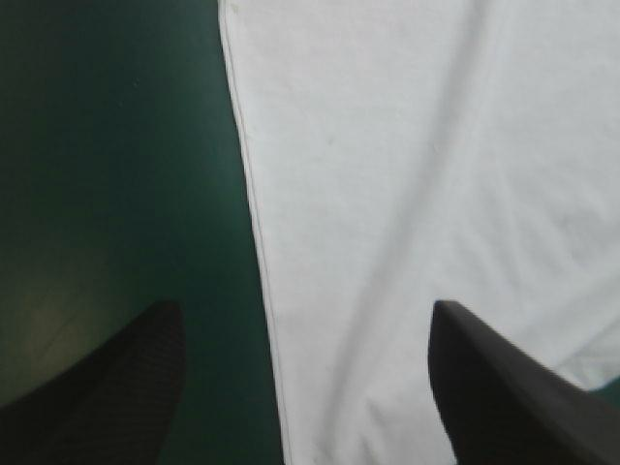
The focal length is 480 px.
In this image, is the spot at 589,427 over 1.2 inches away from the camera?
Yep.

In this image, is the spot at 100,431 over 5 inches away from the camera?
Nope.

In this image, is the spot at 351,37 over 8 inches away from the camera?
Yep.

